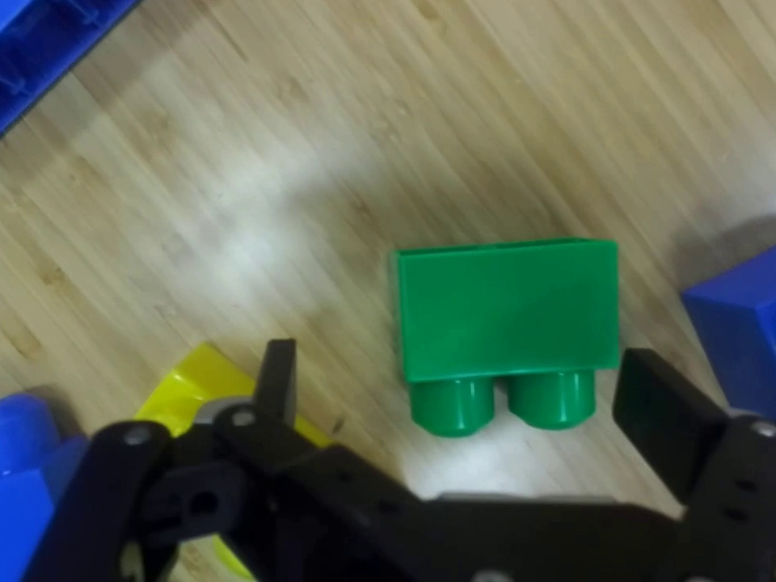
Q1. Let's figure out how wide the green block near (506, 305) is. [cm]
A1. approx. 6.0 cm

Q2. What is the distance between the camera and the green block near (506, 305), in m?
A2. approx. 0.164 m

